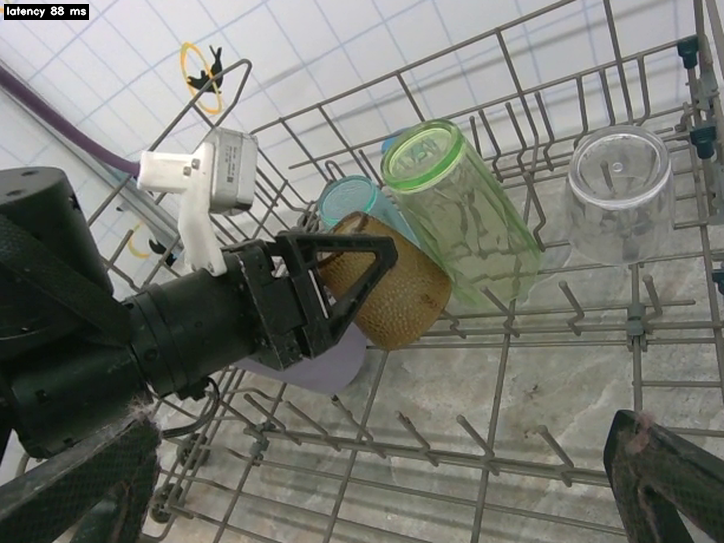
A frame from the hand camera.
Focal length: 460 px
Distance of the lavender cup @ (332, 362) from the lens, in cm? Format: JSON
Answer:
{"value_cm": 39.6}
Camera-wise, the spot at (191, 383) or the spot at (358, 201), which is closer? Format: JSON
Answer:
{"value": "spot at (191, 383)"}
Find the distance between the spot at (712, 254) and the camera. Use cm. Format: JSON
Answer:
{"value_cm": 33.2}
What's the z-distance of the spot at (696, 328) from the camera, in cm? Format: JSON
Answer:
{"value_cm": 31.5}
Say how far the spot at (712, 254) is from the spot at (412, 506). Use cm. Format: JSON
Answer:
{"value_cm": 29.1}
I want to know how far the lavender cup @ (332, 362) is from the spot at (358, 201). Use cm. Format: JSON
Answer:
{"value_cm": 13.9}
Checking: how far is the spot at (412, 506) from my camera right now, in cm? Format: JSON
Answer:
{"value_cm": 34.4}
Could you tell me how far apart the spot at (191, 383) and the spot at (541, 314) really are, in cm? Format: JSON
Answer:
{"value_cm": 28.4}
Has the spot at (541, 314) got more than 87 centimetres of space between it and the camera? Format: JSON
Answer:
{"value": false}
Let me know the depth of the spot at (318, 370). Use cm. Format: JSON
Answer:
{"value_cm": 39.0}
